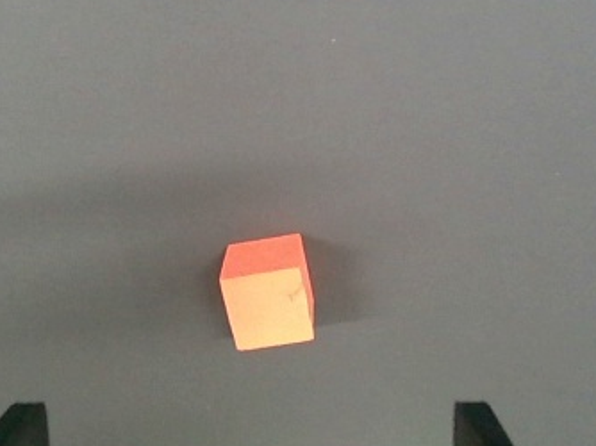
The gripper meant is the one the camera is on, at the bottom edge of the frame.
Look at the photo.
How far must the jaws travel forward to reach the level of the orange block? Give it in millimeters.
338 mm
With a tolerance of 30 mm, is the gripper pointed at the orange block? (Y/N)
N
